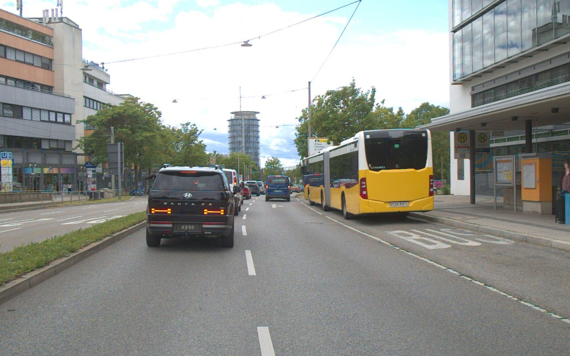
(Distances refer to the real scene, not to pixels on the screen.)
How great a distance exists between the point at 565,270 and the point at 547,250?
222cm

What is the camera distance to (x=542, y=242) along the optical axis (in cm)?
1191

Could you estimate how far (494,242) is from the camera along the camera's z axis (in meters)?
12.3

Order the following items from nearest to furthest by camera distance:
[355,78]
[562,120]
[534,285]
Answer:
[534,285] < [562,120] < [355,78]

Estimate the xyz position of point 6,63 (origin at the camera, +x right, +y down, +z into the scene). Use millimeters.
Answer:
(-36499, -14313, 69710)

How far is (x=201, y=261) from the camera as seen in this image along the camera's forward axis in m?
9.89

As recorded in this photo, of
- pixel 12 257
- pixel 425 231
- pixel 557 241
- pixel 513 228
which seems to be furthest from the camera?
pixel 425 231

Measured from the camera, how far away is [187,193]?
10555mm

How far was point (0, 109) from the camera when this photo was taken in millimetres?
66123

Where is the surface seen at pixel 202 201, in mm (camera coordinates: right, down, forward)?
(-1632, 443, 10512)

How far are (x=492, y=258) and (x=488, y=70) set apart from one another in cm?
2300

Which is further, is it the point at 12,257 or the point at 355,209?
the point at 355,209

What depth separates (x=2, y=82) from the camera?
6996 cm

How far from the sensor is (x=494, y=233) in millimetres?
13817

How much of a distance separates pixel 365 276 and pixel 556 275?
2956mm

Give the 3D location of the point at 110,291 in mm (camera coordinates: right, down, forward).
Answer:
(-2364, 1464, 7222)

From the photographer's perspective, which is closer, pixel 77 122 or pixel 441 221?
pixel 441 221

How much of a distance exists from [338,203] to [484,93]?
1382 centimetres

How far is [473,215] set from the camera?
17.4m

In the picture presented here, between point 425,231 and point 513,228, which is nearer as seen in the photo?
point 513,228

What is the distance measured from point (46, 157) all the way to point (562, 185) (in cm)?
7060

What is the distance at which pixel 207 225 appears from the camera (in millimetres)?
10570

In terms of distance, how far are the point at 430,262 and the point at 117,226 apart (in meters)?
8.25
